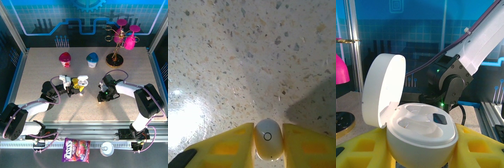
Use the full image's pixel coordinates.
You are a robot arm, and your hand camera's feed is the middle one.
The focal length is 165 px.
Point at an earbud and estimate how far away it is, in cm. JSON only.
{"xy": [268, 141], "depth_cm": 8.4}
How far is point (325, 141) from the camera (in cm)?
6.9
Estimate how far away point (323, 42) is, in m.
0.071
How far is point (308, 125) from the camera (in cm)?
8.8
